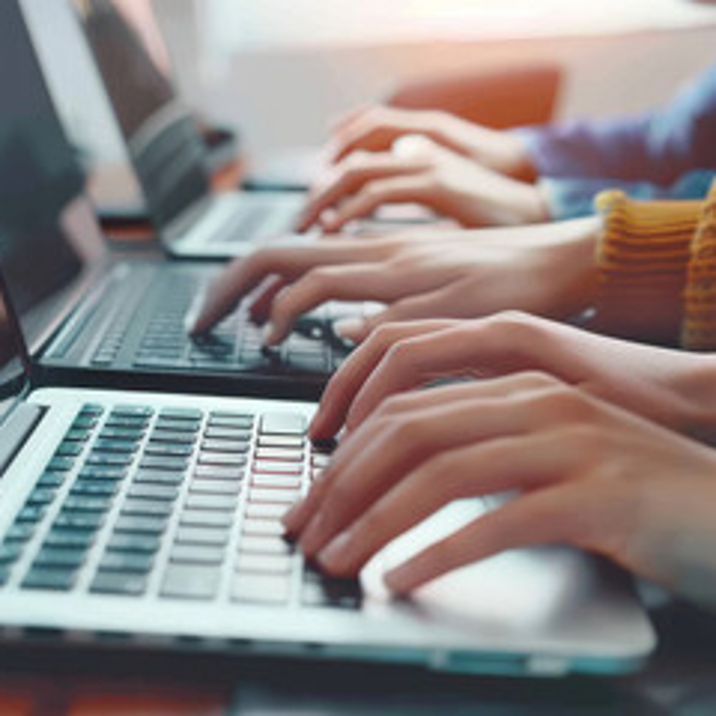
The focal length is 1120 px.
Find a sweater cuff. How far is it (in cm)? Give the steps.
Location: (642, 264)
Edges: (639, 332), (648, 204)
Apparent size = √((648 − 639)² + (332 − 204)²) = 128 px
Real size ≈ 6.7 cm
Distance from the camera = focal length × real size / apparent size = 1120 × 6.7 / 128 = 58.6 cm
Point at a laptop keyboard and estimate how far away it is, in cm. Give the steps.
Location: (171, 511)
Edges: (16, 517), (299, 496)
Apparent size = √((299 − 16)² + (517 − 496)²) = 284 px
Real size ≈ 10.2 cm
Distance from the camera = focal length × real size / apparent size = 1120 × 10.2 / 284 = 40.2 cm
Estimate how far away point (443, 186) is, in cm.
75.6
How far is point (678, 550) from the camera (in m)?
0.36
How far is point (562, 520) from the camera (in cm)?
36.5
